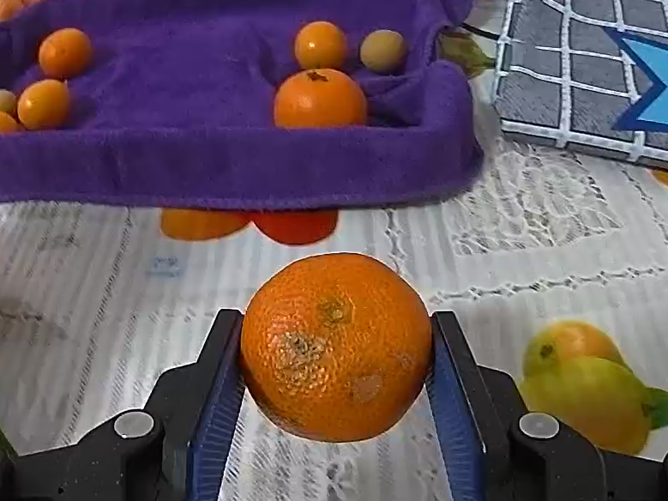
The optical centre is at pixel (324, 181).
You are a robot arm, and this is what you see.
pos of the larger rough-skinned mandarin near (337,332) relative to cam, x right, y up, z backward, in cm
(0.0, -2.7, -9.9)
